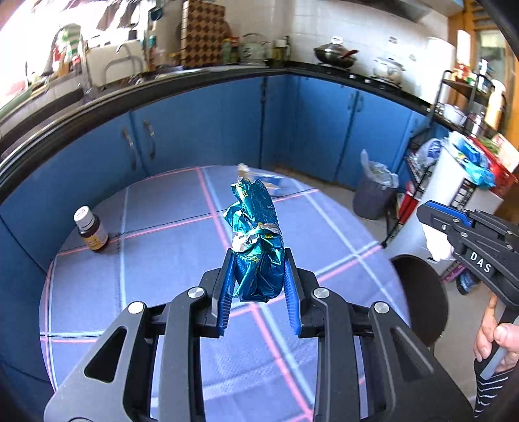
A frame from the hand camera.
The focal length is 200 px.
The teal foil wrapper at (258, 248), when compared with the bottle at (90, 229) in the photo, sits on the right.
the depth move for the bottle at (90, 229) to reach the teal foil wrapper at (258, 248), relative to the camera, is closer
